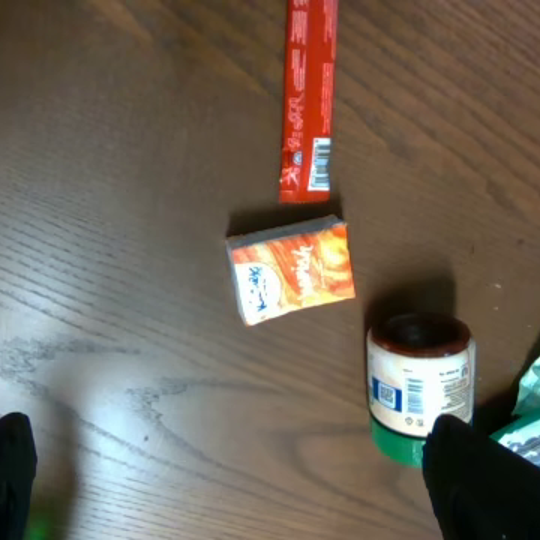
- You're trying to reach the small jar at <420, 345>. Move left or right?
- right
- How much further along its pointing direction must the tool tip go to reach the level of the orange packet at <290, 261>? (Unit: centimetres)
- 19.5 centimetres
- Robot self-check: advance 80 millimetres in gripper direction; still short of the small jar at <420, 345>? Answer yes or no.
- yes
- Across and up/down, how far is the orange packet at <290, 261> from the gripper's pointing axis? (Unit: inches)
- right 1.5 inches, then down 2.1 inches
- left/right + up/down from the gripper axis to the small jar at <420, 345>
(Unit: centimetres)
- right 12.2 centimetres, then down 10.3 centimetres
